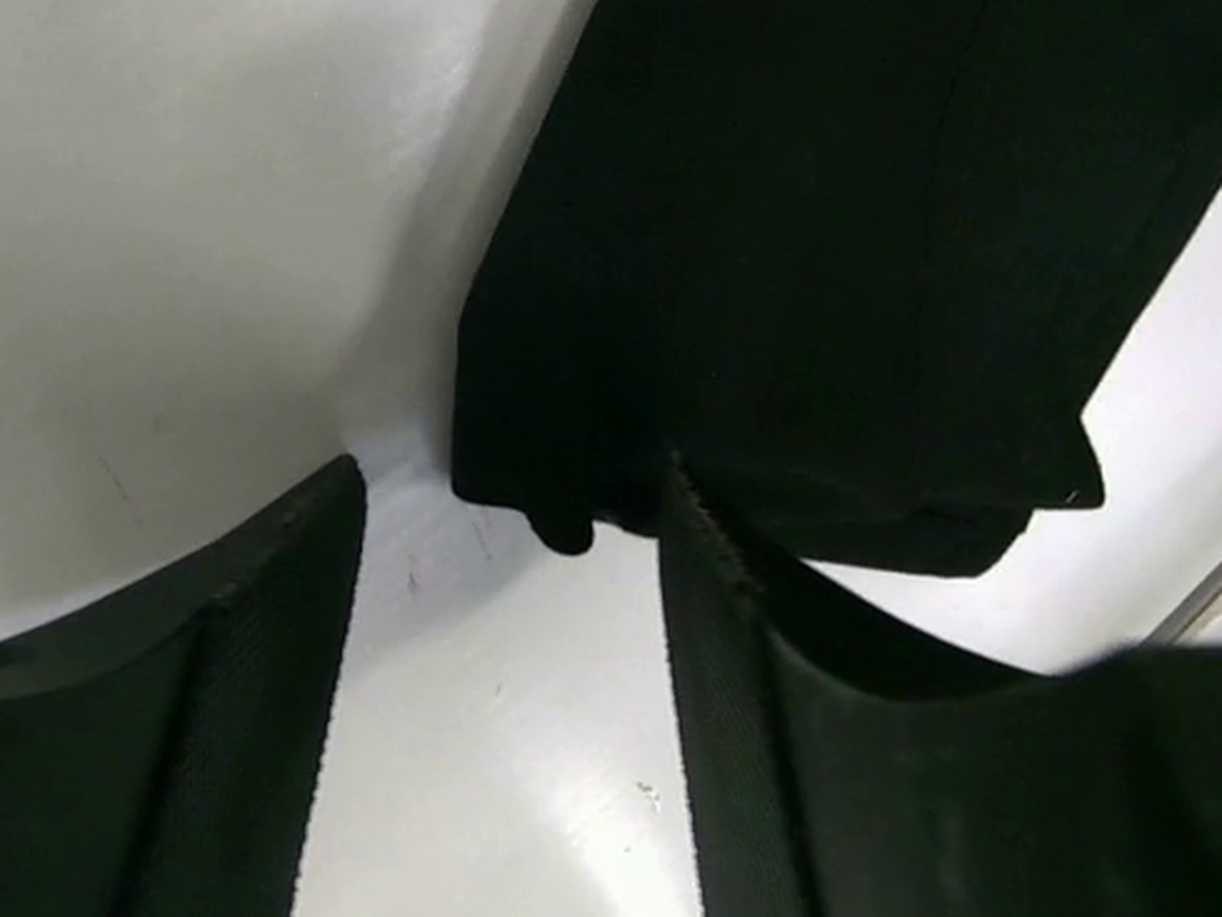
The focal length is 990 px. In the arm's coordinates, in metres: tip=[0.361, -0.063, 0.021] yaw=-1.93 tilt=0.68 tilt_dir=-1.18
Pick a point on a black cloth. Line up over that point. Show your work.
Black cloth: at (945, 33)
Spot straight below the gripper: (479, 449)
Offset right in the image ≈ 0.084 m
Offset up in the image ≈ 0.059 m
Image right, in the arm's axes = (cos(yaw), sin(yaw)) = (cos(-1.93), sin(-1.93)) = (-0.352, -0.936)
Image up, in the arm's axes = (-sin(yaw), cos(yaw)) = (0.936, -0.352)
Move = offset right × image right + offset up × image up = 0.084 × (-0.352, -0.936) + 0.059 × (0.936, -0.352) = (0.026, -0.099) m
Goal = tip + move = (0.361, -0.063) + (0.026, -0.099) = (0.387, -0.162) m
Distance to move = √(0.026² + (-0.099)²) = 0.102 m
Lined up already (within 0.02 m)? 0.102 ≥ 0.02, so no
